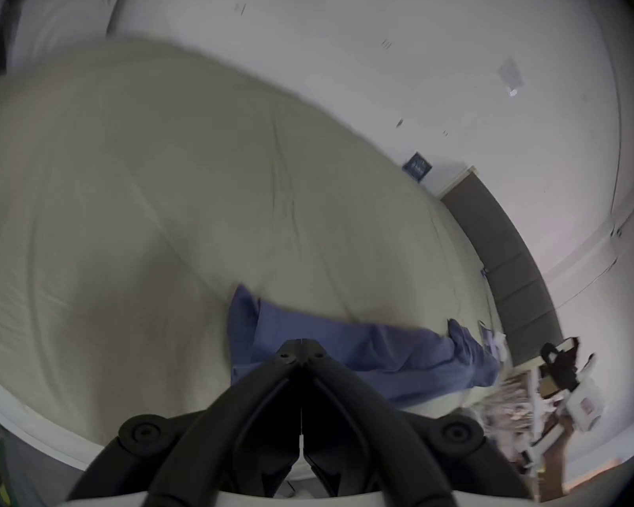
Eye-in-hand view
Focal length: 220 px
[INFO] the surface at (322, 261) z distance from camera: 28.3 cm
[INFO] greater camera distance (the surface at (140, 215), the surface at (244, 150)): the surface at (244, 150)
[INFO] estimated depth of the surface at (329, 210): 33.5 cm
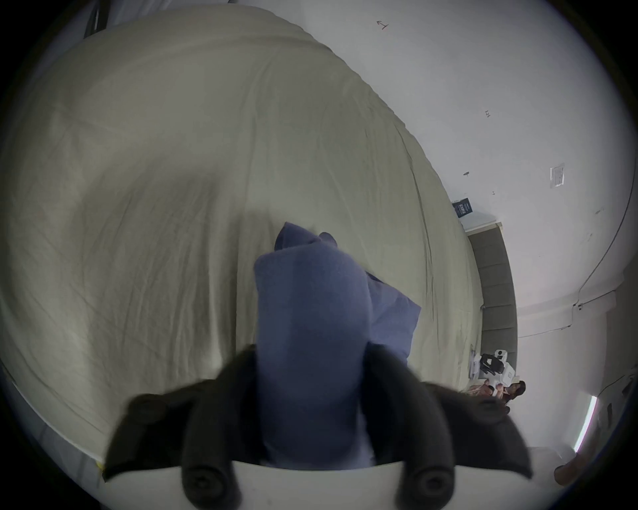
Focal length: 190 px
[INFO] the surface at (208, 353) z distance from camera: 10.5 cm
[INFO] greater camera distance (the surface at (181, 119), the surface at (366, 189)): the surface at (366, 189)
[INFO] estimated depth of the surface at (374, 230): 26.5 cm
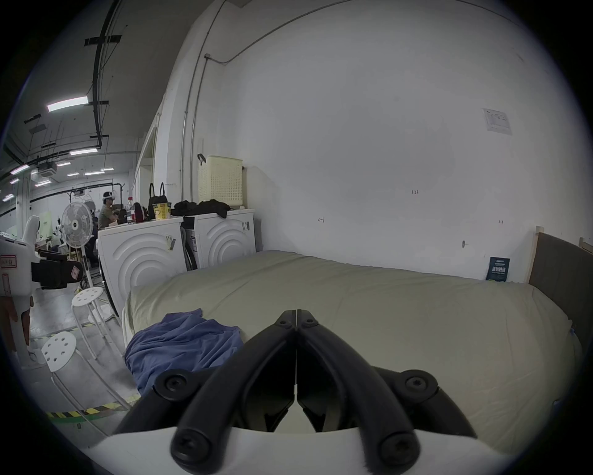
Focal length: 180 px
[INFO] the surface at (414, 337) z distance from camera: 38.8 cm
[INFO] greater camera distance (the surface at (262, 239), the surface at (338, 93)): the surface at (262, 239)
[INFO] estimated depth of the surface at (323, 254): 131.6 cm
